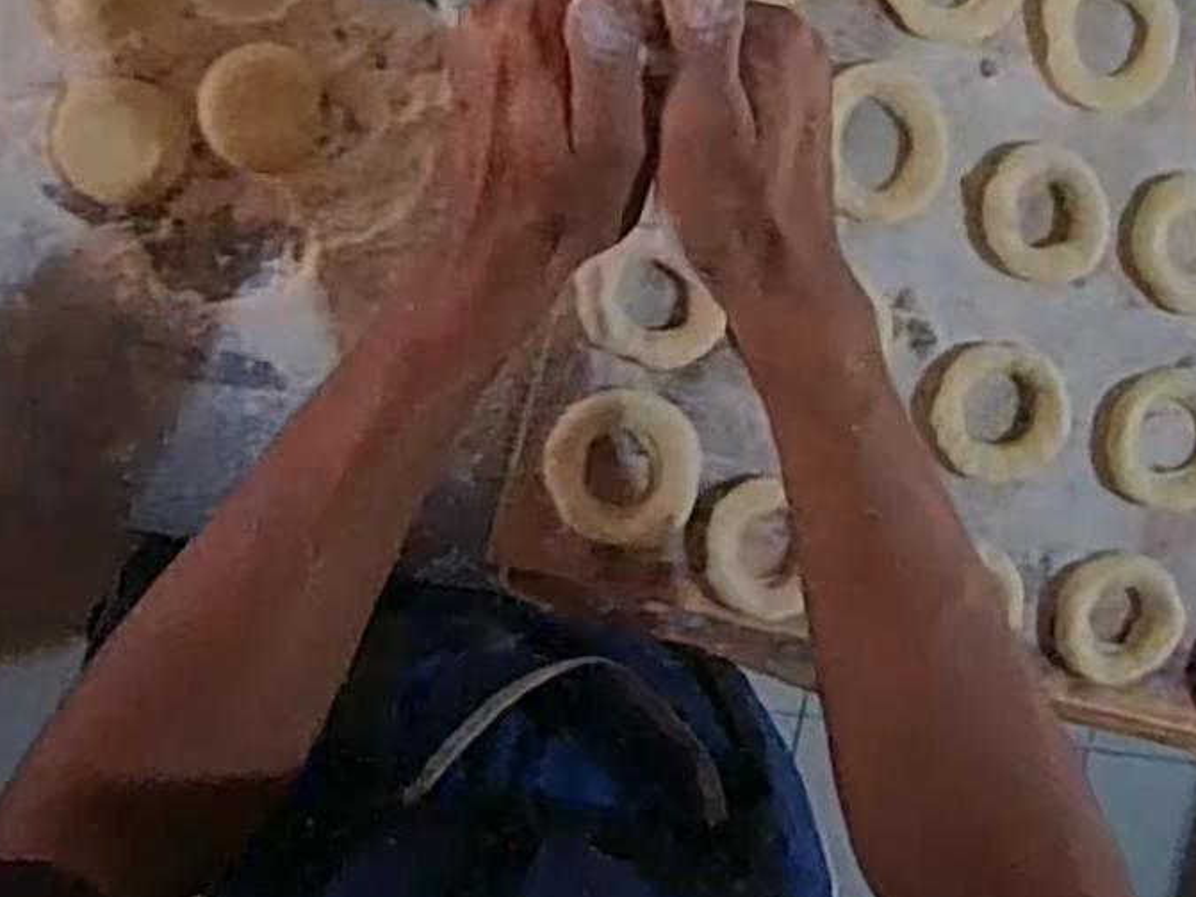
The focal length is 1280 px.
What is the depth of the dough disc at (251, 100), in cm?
51.6
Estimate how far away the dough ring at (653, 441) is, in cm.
53.6
